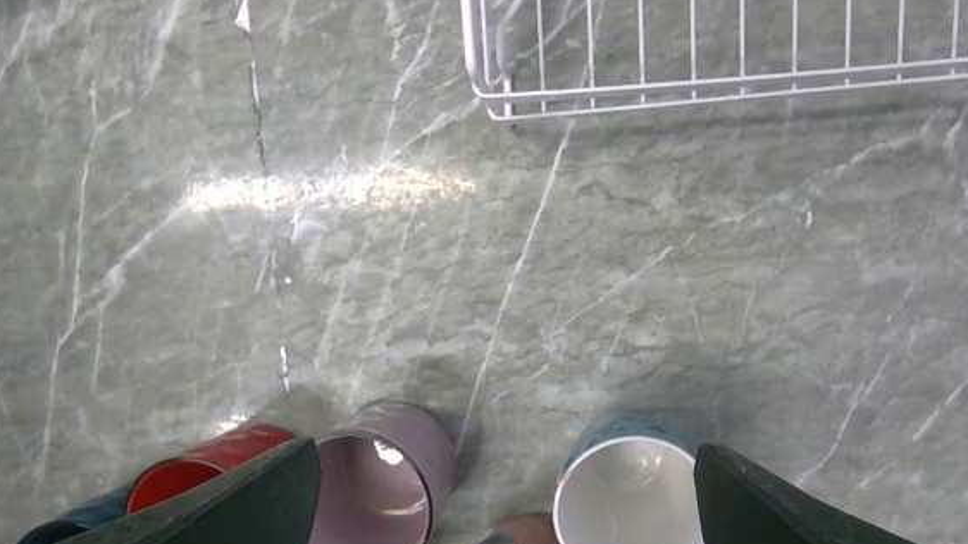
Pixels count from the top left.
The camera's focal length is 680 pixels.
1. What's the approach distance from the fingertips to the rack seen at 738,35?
322 millimeters
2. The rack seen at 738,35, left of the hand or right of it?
right
